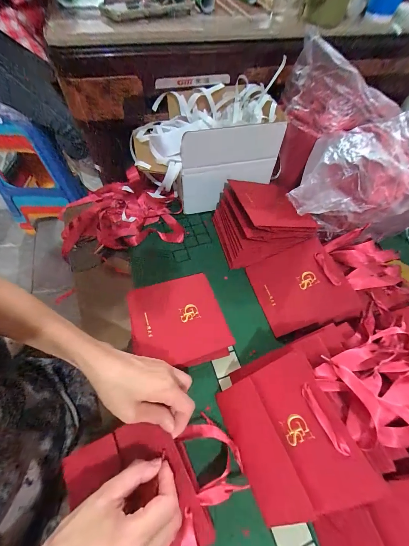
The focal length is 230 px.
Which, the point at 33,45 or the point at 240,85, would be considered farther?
the point at 33,45

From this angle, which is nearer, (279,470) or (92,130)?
(279,470)

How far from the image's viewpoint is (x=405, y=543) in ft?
0.71

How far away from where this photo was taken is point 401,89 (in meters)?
0.60

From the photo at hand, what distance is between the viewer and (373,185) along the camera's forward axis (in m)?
0.33

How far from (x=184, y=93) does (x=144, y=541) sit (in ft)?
2.13

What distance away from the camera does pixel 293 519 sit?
0.789 feet

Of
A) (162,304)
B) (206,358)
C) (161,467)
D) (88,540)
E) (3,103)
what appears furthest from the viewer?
(3,103)

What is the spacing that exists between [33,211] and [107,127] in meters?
0.68

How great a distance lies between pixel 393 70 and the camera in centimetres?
55.3

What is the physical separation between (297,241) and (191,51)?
42.5cm

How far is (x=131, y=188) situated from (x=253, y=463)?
53.7cm

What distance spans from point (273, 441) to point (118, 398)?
18.3cm

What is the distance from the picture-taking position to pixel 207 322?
37.3cm

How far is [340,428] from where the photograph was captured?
239 mm

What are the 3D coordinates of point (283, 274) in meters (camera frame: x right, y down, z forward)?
(0.137, 0.003, 0.407)

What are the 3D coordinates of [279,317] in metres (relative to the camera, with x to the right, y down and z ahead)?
(0.124, 0.074, 0.390)

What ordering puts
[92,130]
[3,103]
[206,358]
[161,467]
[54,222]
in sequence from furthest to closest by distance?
[54,222] → [3,103] → [92,130] → [206,358] → [161,467]

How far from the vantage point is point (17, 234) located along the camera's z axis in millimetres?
1049

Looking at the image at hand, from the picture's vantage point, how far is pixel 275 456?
26.4cm

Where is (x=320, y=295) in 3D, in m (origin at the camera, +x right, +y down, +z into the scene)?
(0.189, 0.037, 0.382)

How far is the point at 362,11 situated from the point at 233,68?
0.923 feet

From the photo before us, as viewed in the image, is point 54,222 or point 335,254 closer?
point 335,254
